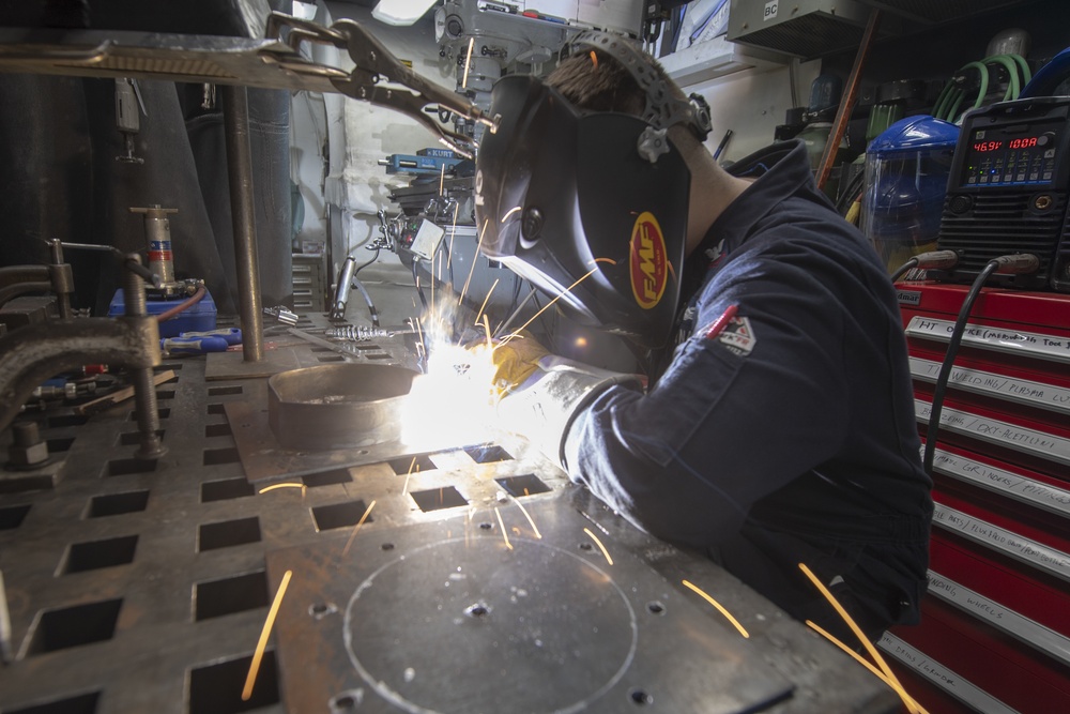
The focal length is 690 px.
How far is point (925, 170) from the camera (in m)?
1.372
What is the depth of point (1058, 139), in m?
1.085
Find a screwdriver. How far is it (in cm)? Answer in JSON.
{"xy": [193, 345], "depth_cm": 120.5}
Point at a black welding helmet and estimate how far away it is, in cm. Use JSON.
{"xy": [587, 204], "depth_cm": 79.4}
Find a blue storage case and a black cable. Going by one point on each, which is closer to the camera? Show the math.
Blue storage case: at (178, 322), depth ≈ 134.3 cm
Black cable: at (957, 339), depth ≈ 113.3 cm
Depths: 113.3 < 134.3
Closer: black cable
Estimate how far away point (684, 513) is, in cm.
65.7
